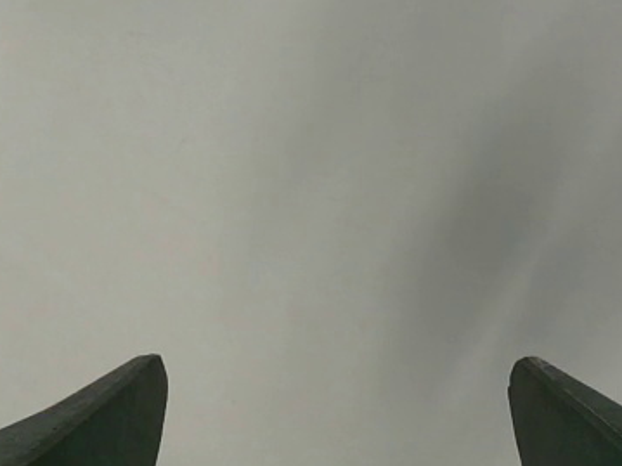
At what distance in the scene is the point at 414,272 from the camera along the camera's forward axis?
0.287 metres

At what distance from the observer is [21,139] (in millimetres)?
353

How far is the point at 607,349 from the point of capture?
0.860 feet

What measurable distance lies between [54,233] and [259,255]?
0.110 metres

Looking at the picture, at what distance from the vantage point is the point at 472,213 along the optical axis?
0.281m

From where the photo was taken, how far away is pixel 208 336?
1.035 feet

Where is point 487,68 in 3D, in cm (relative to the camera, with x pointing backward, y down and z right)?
(-28.3, -6.8, 7.3)

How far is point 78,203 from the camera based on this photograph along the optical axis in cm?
34.1

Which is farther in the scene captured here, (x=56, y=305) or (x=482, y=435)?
(x=56, y=305)

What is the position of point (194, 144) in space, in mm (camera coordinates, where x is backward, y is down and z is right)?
(-323, -41, -54)

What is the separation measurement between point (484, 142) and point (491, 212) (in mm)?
29

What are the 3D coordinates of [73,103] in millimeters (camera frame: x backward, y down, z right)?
(-344, -64, -117)

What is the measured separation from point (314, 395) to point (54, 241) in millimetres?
153

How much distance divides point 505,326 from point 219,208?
0.454ft

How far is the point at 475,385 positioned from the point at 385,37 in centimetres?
15.3

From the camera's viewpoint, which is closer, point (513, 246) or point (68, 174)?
point (513, 246)

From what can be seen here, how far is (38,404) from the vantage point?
1.123ft

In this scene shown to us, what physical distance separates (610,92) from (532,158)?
0.128 ft

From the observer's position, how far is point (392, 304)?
0.289 m

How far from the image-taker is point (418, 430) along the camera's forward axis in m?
0.283
